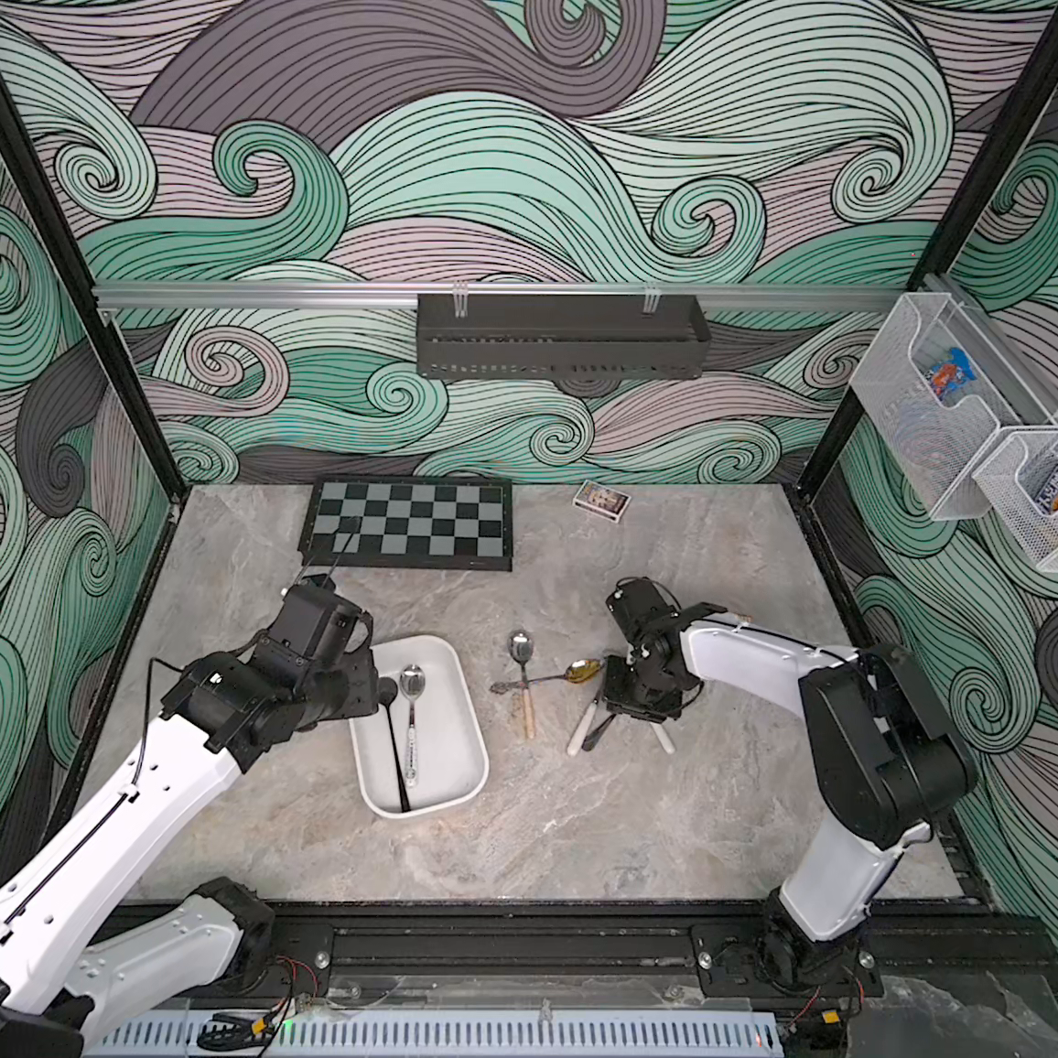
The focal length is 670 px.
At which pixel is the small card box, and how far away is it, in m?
(609, 503), 1.199 m
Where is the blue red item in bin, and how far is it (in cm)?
(948, 378), 85.1 cm
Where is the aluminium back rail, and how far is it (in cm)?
(502, 290), 95.4 cm
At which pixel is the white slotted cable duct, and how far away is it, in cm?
(266, 1032), 71.8 cm
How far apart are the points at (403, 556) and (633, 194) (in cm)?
62.7
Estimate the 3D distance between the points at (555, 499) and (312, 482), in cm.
44.3
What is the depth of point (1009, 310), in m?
0.822
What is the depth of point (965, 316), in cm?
85.0
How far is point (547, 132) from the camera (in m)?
0.826
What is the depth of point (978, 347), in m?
0.845
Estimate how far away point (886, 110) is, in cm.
80.3
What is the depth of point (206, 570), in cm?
112.3
